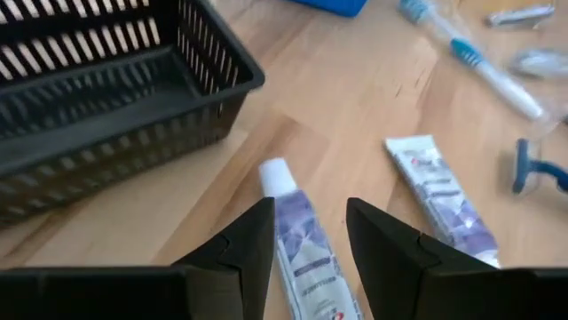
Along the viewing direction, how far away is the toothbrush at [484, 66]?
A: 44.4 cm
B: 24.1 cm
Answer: B
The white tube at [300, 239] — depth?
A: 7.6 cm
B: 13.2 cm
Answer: B
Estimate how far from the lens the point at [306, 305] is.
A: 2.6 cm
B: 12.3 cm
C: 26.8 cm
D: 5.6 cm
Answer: B
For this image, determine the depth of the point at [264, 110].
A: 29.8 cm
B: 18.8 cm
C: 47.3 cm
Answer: B
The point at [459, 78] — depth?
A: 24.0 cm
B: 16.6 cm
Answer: A
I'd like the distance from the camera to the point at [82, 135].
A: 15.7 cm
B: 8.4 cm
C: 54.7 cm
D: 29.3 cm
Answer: A
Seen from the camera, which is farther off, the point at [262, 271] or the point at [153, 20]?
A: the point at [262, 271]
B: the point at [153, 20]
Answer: B
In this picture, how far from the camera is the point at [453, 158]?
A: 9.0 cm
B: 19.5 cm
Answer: B
